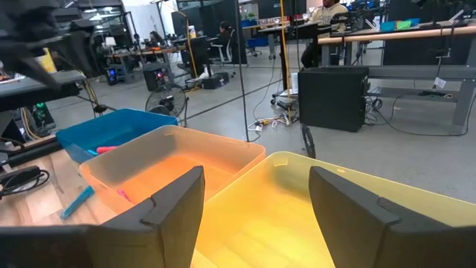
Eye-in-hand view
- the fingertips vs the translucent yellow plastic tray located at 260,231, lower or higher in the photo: Higher
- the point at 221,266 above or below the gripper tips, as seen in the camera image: Below
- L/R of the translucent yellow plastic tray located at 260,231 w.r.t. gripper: Right
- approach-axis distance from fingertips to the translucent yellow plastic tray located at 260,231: 14.1 cm
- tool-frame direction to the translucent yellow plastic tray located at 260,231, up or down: Down
